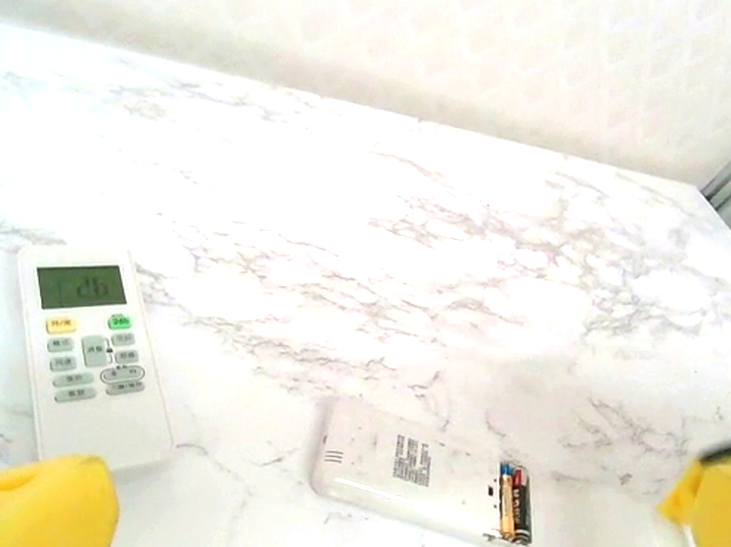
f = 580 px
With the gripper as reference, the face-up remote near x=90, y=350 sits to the left.
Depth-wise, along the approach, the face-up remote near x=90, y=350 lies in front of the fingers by 0.16 m.
